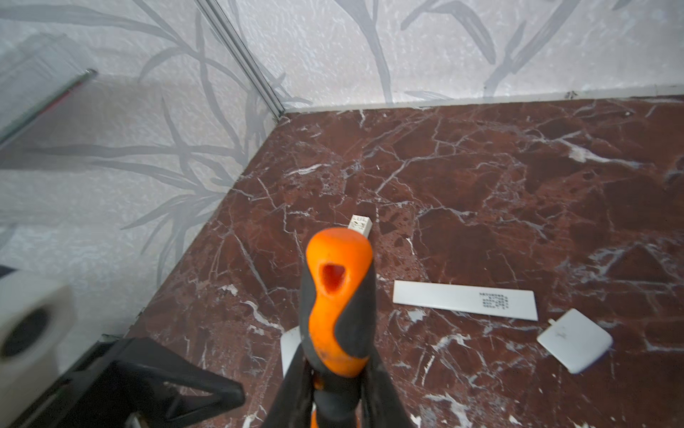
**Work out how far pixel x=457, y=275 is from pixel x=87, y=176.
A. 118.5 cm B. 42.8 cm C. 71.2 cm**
C. 71.2 cm

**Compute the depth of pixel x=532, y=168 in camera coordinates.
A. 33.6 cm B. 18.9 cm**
A. 33.6 cm

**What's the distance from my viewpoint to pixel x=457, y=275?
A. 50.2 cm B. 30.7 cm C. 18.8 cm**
B. 30.7 cm

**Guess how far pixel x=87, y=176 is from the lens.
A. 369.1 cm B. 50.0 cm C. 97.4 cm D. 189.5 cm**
B. 50.0 cm

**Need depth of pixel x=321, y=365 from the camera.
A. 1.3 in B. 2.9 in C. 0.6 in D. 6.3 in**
B. 2.9 in

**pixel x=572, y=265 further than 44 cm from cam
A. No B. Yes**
A. No

